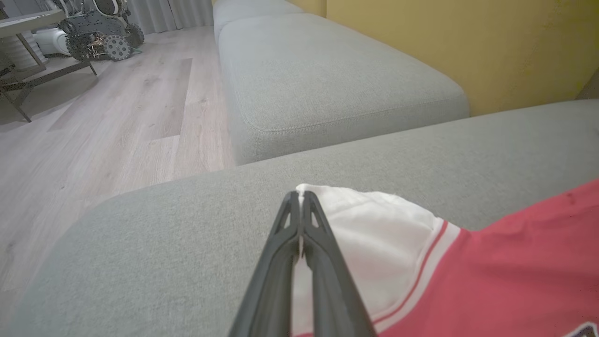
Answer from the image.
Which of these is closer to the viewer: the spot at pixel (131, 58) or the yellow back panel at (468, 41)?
the yellow back panel at (468, 41)
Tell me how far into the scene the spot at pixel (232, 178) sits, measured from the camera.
30.3 cm
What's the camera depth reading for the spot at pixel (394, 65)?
59.2 cm
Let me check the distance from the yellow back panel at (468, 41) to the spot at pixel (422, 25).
17.5 cm
